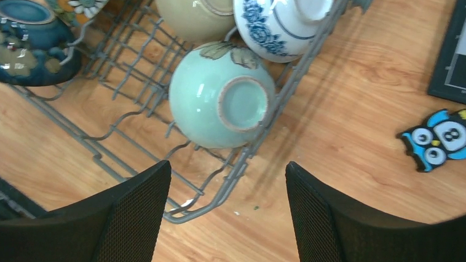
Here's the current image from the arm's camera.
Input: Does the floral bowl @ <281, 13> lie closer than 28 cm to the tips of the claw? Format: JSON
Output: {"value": true}
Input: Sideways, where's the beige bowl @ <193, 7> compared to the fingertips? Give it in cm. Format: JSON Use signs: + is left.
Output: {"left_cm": 4.0}
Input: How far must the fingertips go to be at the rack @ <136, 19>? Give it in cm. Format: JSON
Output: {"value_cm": 33.6}
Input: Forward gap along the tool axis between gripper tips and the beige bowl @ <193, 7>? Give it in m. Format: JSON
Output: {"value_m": 0.192}
